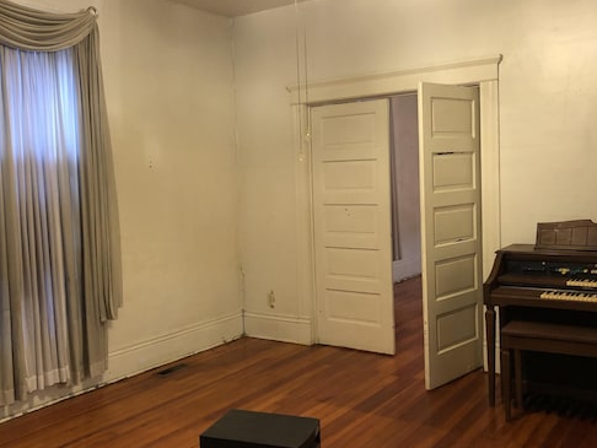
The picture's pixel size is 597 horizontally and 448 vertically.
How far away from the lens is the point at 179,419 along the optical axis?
3.63 metres

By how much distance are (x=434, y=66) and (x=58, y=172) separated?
2607 millimetres

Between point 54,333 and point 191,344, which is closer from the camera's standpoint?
point 54,333

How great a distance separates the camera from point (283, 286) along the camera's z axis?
519cm

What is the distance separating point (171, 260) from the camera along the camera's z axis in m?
4.74

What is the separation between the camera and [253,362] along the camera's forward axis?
467cm

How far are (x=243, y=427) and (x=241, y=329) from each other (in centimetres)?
296

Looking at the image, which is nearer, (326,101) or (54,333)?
(54,333)

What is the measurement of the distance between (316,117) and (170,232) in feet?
4.84

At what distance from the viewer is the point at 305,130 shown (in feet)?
16.4

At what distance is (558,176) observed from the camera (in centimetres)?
396

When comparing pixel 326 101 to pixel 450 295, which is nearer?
pixel 450 295

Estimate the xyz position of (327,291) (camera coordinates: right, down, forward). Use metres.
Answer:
(0.23, 0.55, 5.07)

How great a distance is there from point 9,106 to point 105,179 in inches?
30.4

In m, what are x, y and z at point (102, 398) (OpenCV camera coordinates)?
(-1.26, 1.12, 3.98)

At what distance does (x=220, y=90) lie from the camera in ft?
17.0

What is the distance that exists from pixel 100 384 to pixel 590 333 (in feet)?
9.94

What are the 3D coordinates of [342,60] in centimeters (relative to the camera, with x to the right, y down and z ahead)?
(33, -125, 477)

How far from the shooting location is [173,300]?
477 centimetres

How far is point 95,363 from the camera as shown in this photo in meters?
4.04

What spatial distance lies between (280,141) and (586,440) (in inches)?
120
